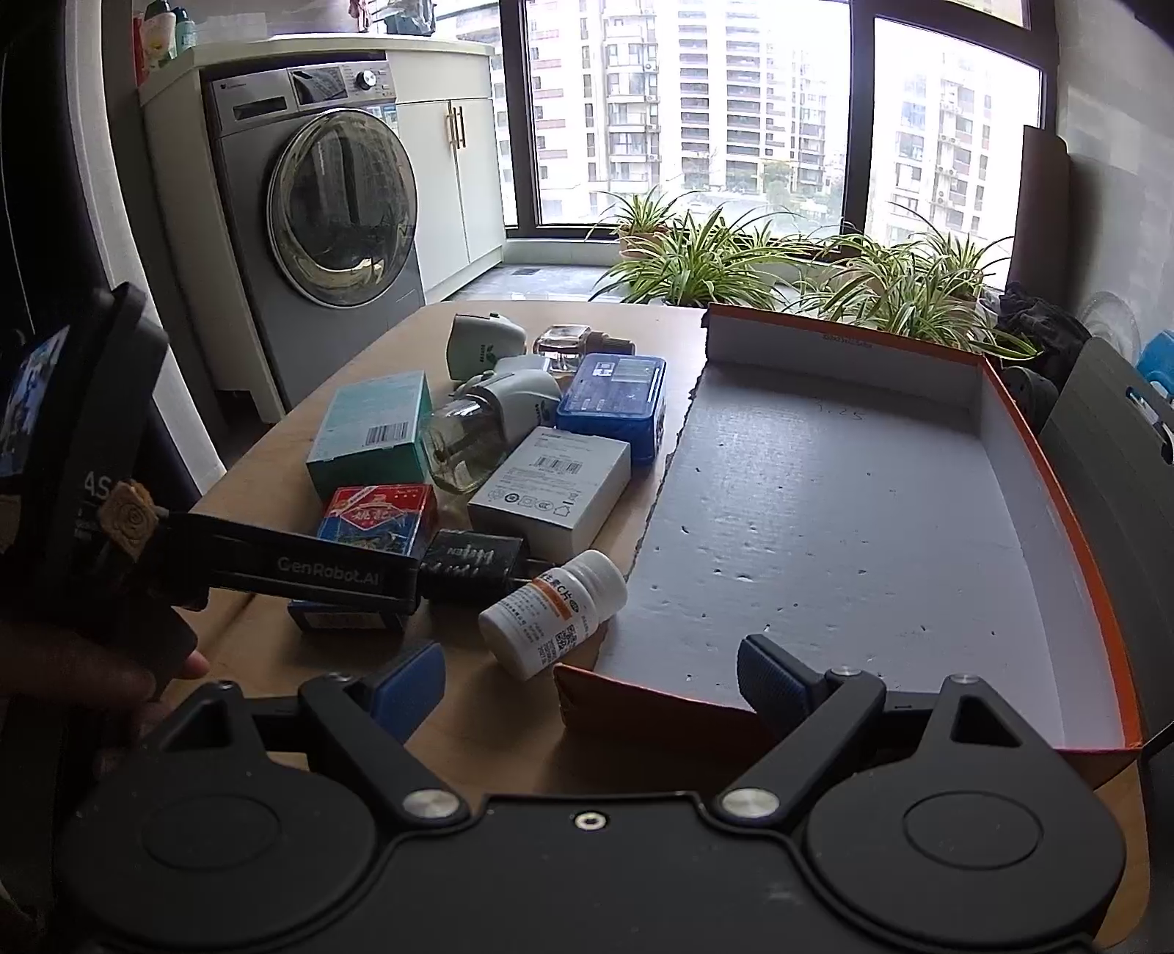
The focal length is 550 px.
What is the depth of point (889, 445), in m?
0.328
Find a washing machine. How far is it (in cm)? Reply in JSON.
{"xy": [315, 183], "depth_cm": 93.3}
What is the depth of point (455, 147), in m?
1.462
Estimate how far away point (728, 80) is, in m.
1.376
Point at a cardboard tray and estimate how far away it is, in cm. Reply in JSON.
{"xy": [862, 501], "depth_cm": 28.7}
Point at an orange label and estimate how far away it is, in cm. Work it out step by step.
Pixel: (548, 591)
Edge pixels: (536, 578), (570, 618)
Apparent size = √((570 - 536)² + (618 - 578)²) = 52 px
Physical size ≈ 2.1 cm
Distance = focal length · physical size / apparent size = 550 · 2.1 / 52 = 22.2 cm
